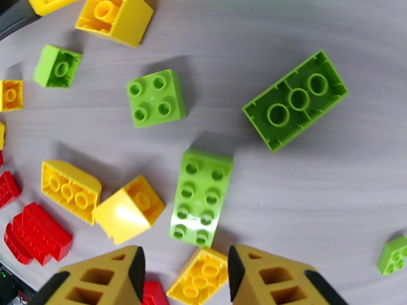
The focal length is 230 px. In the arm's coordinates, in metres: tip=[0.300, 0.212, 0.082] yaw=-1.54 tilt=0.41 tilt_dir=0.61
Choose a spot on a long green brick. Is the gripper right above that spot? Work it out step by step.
Long green brick: pixel (200, 195)
Spot straight below the gripper: (210, 215)
Gap right in the picture ≈ -0.007 m
Gap up in the picture ≈ 0.011 m
Picture right, in the arm's axes = (cos(yaw), sin(yaw)) = (cos(-1.54), sin(-1.54)) = (0.031, -1.000)
Picture up, in the arm's axes = (-sin(yaw), cos(yaw)) = (1.000, 0.031)
Move = gap right * picture right + gap up * picture up = -0.007 * (0.031, -1.000) + 0.011 * (1.000, 0.031) = (0.011, 0.007) m
Target = tip + move = (0.300, 0.212) + (0.011, 0.007) = (0.311, 0.219) m
Length of the move = sqrt(0.011^2 + 0.007^2) = 0.013 m
Lined up (within 0.02 m)? 0.013 < 0.02, so yes
